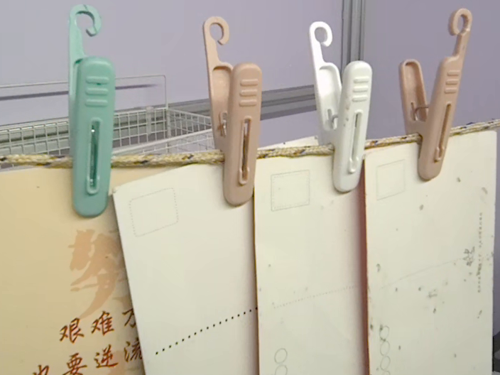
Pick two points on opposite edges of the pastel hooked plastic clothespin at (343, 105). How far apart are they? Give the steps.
True span ≈ 2.6 cm
Edge pixels: (316, 108), (369, 103)
Apparent span = √((369 − 316)² + (108 − 103)²) = 53 px
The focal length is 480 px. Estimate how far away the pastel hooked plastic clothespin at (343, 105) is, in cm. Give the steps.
Distance = focal length × true span ÷ apparent span = 480 × 2.6 ÷ 53 = 23.5 cm
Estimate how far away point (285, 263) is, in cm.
24.2
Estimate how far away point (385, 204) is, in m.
0.255
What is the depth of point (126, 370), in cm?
22.0
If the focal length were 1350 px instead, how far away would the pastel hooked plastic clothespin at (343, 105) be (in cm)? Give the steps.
Distance = focal length × true span ÷ apparent span = 1350 × 2.6 ÷ 53 = 66.2 cm
